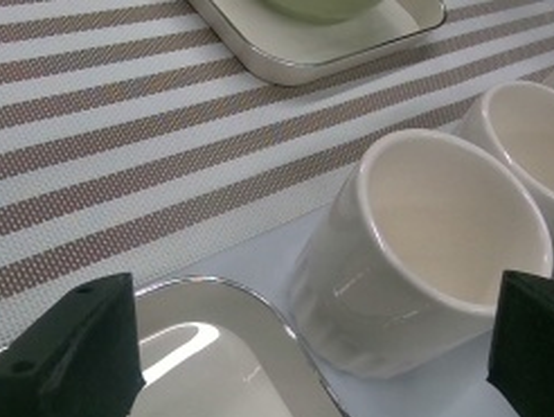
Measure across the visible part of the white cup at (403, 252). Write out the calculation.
Actual size ≈ 5.5 cm
Edges: (343, 187), (478, 333)
Size in the image = √((478 - 343)² + (333 - 187)²) = 199 px
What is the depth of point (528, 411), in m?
0.088
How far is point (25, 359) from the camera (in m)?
0.066
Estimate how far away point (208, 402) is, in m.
0.160
